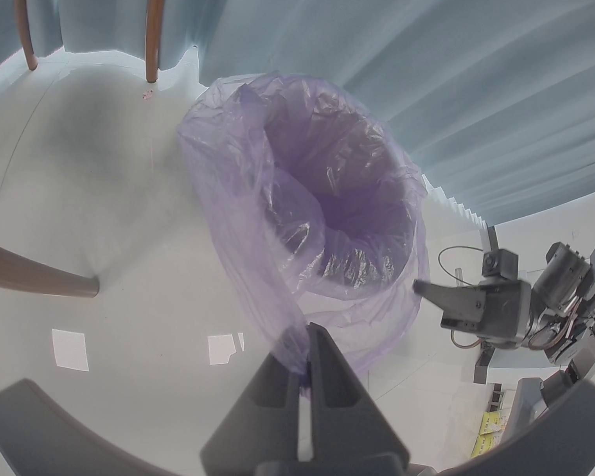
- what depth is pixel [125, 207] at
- 27.1 centimetres
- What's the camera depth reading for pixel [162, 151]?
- 31.5 centimetres
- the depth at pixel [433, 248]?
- 78.5 centimetres
